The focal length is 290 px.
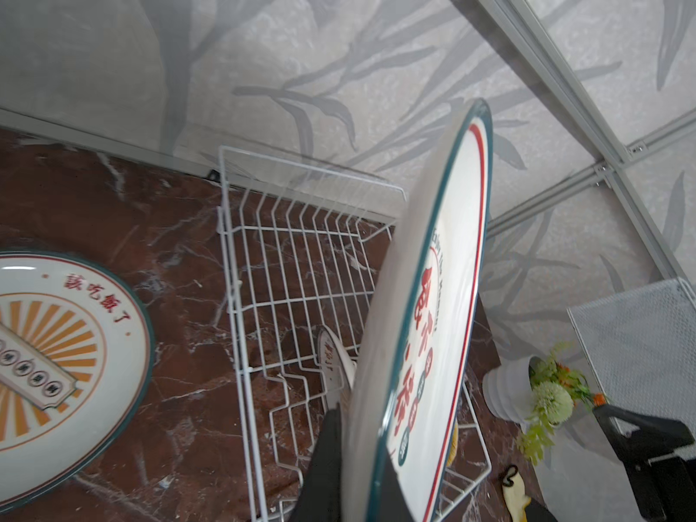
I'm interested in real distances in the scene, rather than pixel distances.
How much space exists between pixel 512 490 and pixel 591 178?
663mm

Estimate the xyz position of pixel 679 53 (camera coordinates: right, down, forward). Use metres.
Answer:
(0.514, -0.302, 0.444)

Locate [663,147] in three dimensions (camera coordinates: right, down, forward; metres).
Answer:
(0.661, -0.223, 0.601)

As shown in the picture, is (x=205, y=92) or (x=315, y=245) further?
(x=315, y=245)

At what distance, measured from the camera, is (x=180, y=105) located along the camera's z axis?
388 mm

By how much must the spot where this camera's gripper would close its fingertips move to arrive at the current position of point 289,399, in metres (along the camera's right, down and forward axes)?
(-0.081, 0.127, 0.308)

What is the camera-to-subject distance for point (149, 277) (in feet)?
1.187

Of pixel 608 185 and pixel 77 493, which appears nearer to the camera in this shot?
pixel 77 493

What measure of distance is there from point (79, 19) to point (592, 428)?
1.061 meters

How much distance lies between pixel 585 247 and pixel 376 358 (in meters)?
0.853

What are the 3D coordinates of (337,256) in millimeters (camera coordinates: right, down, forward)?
(-18, -7, 551)

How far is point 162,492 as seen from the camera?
30.0 centimetres

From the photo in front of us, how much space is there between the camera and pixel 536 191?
75.5 cm

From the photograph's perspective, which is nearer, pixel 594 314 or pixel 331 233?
pixel 331 233

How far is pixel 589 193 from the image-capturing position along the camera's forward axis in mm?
702

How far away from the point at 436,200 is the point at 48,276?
389mm

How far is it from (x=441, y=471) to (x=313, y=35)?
1.377 feet

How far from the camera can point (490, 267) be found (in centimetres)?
87.9

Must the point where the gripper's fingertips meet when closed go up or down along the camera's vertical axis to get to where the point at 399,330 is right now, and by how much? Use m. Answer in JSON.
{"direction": "up", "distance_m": 0.035}

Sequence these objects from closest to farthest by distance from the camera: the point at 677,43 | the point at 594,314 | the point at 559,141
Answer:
the point at 677,43 → the point at 559,141 → the point at 594,314

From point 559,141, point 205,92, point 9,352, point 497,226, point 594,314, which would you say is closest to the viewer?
point 9,352

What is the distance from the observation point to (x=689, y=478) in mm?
267

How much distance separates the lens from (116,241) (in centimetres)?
35.6

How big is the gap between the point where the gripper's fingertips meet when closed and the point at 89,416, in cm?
31.0

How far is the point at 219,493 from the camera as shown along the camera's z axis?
0.324 meters

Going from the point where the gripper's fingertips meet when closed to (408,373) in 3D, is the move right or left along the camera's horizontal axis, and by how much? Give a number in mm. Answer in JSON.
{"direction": "right", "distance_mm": 27}

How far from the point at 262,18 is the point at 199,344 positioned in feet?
1.169
